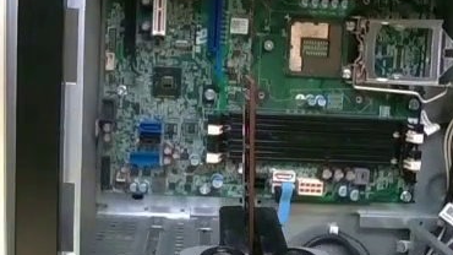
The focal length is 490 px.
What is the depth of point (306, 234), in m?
0.396
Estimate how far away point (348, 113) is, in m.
0.373
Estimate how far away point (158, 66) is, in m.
0.365
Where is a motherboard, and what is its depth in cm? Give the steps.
Pixel: (304, 4)
Opposite edges: (104, 31), (436, 44)
Size in pixels = sqrt((436 - 104)^2 + (44 - 31)^2) = 332 px
Actual size ≈ 24.3 cm
Distance = focal length * actual size / size in pixels = 490 * 24.3 / 332 = 35.9 cm
